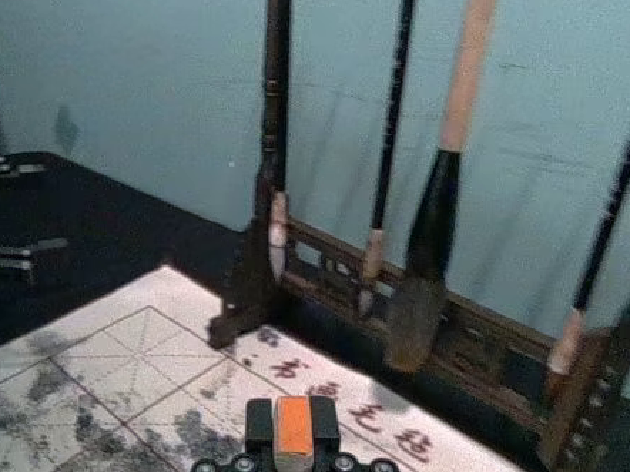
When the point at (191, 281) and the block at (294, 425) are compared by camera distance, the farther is the point at (191, 281).
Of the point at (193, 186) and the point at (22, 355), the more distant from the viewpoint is the point at (193, 186).
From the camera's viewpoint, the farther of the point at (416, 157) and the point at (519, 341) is the point at (416, 157).
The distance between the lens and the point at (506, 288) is 45.9 centimeters.
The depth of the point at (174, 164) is 65.2 centimeters.
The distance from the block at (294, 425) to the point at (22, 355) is 35.5 centimeters.
